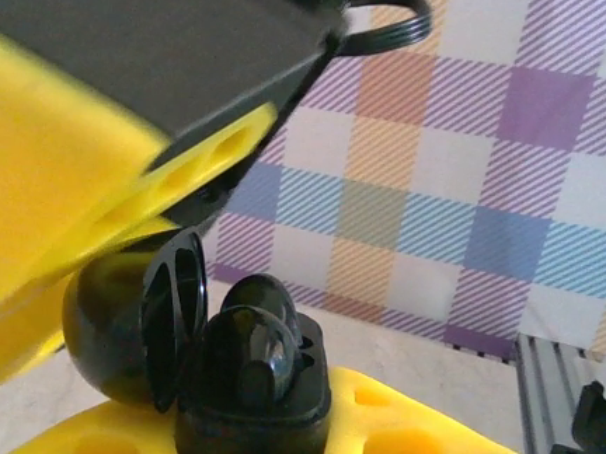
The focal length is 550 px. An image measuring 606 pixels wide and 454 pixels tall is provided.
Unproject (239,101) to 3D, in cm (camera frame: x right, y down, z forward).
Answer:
(-0.8, -1.5, 6.7)

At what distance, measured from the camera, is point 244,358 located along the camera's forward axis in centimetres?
6.8

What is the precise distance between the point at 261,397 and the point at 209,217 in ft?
0.228

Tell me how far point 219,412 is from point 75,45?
0.147 ft

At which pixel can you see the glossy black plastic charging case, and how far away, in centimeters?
(250, 440), 6.3 centimeters

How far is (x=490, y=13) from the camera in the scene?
648 millimetres

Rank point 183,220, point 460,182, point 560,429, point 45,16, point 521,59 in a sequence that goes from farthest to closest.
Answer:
1. point 460,182
2. point 521,59
3. point 560,429
4. point 183,220
5. point 45,16

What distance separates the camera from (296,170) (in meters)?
0.776

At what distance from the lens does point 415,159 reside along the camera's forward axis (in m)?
0.726

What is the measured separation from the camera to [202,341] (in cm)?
7.5

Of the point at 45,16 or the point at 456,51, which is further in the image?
the point at 456,51

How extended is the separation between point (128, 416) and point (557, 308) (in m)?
0.761

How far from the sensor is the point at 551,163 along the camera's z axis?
686 mm

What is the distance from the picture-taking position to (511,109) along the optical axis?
2.222 ft

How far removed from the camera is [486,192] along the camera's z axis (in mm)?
718

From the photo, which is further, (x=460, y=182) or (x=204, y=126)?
(x=460, y=182)

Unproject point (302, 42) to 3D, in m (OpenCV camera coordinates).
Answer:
(0.000, -0.026, 0.077)

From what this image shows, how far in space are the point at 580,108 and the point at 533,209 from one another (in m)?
0.130
